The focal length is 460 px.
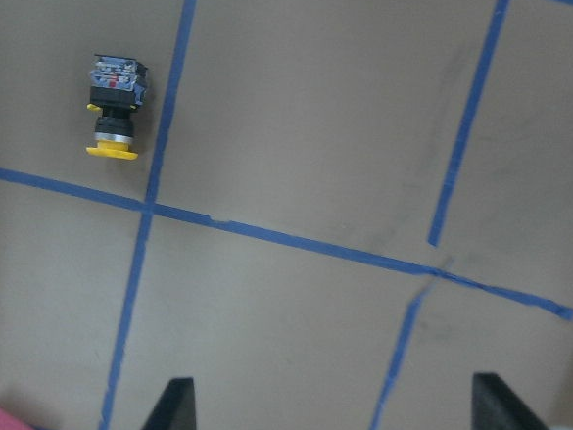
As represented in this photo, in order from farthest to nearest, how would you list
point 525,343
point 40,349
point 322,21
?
point 40,349 → point 525,343 → point 322,21

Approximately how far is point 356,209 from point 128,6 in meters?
0.248

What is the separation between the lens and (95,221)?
398 mm

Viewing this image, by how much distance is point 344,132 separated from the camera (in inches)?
14.75

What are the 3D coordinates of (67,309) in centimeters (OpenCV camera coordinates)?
(-19.6, 8.4, 41.0)

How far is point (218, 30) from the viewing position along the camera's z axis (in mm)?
370

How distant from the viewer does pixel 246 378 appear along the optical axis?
408mm

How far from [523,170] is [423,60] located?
0.122m

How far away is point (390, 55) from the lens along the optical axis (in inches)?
14.36

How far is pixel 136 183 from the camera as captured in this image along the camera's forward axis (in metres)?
0.391

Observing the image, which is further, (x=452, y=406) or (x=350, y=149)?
(x=452, y=406)

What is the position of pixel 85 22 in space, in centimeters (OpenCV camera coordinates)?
(-16.4, -15.8, 37.7)

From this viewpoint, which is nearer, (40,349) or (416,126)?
(416,126)

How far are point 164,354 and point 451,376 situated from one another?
257 mm

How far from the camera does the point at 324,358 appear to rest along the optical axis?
15.80 inches

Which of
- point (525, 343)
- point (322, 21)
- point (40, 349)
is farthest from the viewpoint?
point (40, 349)

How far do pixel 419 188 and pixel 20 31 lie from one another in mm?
355

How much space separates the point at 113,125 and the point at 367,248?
22.8 cm

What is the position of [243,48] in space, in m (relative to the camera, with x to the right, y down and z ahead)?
(-0.035, -0.135, 0.371)

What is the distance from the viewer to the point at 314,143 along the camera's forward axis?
37.7 centimetres

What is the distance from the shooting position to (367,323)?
395 millimetres

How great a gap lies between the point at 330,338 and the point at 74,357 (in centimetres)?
23.3

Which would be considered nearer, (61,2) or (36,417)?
(61,2)
